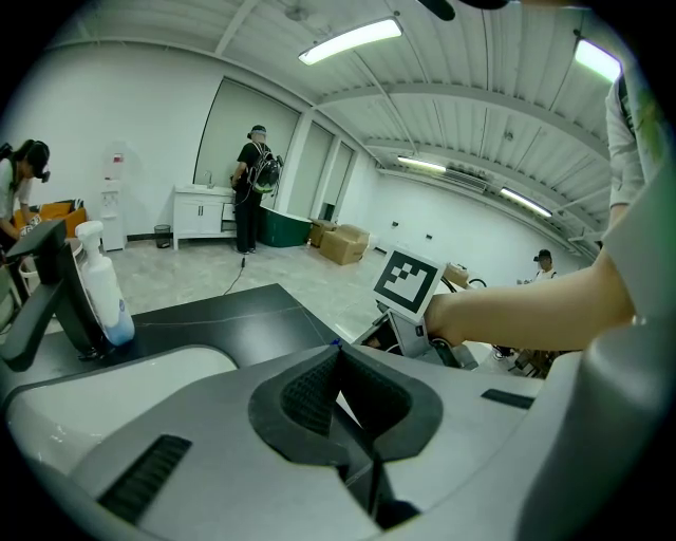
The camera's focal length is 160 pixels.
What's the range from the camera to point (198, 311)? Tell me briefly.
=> The range from the camera to point (198, 311) is 0.24 m.
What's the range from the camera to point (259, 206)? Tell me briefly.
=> The range from the camera to point (259, 206) is 2.04 m.
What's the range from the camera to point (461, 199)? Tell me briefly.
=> The range from the camera to point (461, 199) is 3.58 m.
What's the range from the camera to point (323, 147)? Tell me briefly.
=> The range from the camera to point (323, 147) is 3.13 m.
